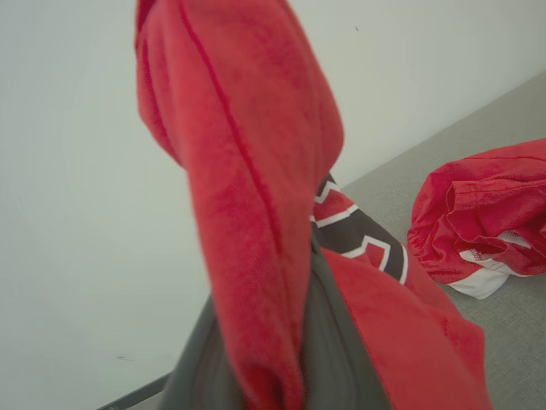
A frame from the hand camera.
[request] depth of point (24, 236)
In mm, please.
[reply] around 523 mm
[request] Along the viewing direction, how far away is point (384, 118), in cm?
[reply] around 56.0 cm
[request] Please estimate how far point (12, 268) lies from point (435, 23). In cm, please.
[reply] around 95.2 cm
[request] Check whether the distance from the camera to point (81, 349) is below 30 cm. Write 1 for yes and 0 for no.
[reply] 0
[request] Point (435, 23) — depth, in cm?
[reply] around 49.7 cm
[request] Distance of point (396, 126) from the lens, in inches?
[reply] around 22.4 in
